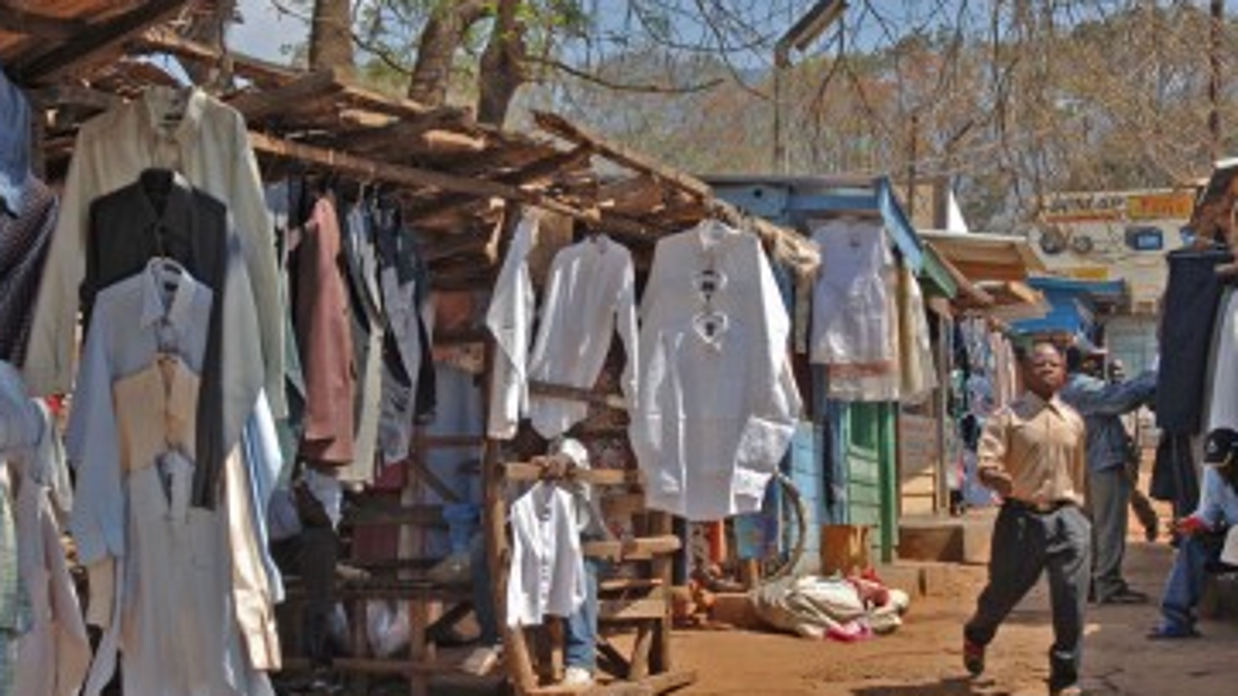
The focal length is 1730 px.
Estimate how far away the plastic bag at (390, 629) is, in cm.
877.3
